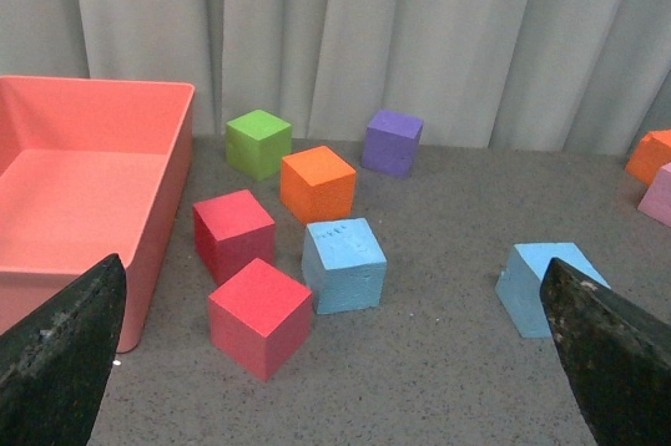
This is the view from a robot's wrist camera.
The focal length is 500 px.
Q: Need the left-right offset of the speckled blue block at <343, 263> wrt the fingertips. A rough figure will do.
A: Probably 41 millimetres to the right.
Q: depth from camera for the speckled blue block at <343, 263>
A rough figure will do.
A: Depth: 426 millimetres.
